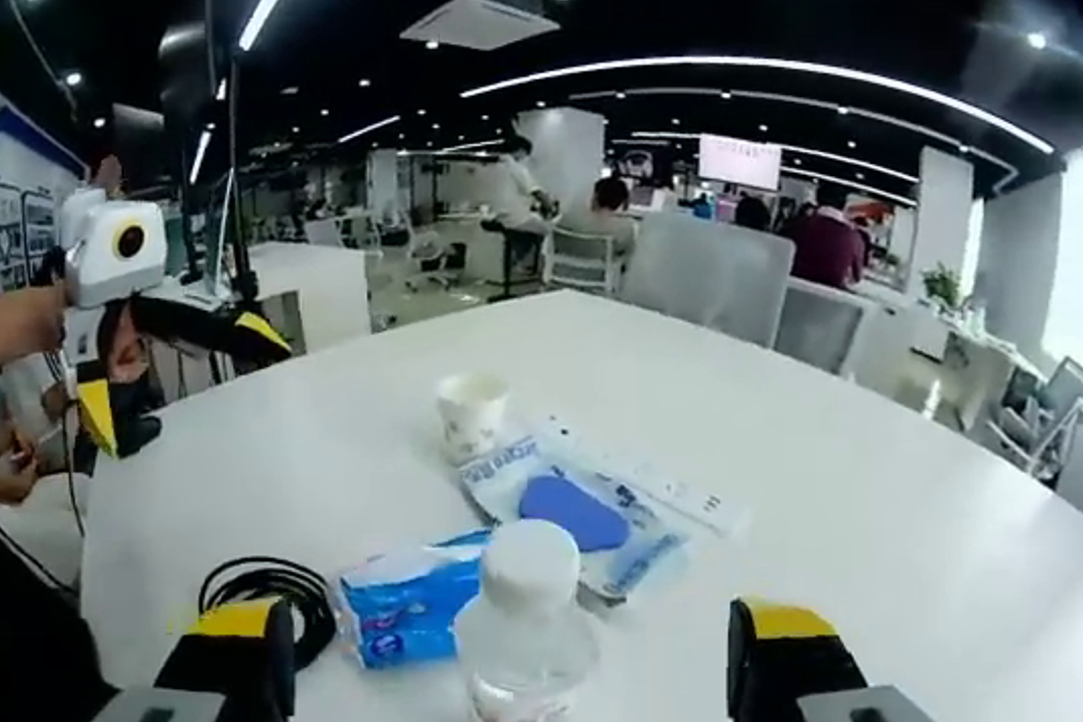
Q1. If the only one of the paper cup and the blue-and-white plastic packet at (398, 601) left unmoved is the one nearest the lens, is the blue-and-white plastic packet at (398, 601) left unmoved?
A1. yes

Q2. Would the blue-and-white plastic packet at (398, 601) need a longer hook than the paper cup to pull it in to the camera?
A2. no

